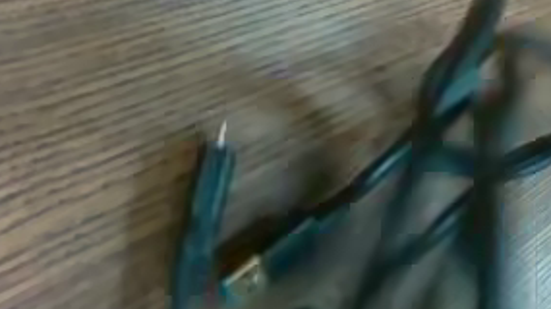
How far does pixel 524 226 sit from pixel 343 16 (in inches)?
4.86

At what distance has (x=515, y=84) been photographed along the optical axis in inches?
9.84

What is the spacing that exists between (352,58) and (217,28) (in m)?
0.05

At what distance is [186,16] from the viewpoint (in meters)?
0.18

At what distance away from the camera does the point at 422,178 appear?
21.9cm

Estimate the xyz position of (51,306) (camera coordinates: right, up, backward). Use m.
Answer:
(-0.050, -0.035, -0.162)

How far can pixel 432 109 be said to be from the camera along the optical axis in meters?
0.22

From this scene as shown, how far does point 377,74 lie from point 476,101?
49 mm

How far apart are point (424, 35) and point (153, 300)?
12.6cm

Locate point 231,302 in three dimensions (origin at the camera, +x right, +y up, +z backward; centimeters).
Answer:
(-1.1, -4.1, -18.5)

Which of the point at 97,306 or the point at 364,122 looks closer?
the point at 97,306

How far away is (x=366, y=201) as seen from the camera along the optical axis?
8.21 inches

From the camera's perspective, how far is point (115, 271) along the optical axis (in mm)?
169

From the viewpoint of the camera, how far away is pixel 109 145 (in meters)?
0.17

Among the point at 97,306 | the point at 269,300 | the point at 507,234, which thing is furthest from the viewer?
the point at 507,234

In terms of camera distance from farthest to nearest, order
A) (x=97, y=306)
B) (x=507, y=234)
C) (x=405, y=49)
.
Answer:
(x=507, y=234) > (x=405, y=49) > (x=97, y=306)

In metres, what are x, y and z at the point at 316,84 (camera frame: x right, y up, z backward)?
(0.013, 0.022, -0.199)

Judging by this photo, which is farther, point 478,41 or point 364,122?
point 478,41

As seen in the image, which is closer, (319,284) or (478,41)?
(319,284)

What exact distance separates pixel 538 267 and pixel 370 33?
13.1cm

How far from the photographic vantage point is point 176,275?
0.18 meters

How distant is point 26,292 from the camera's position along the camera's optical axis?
160 mm

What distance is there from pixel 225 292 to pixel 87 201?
0.04 m
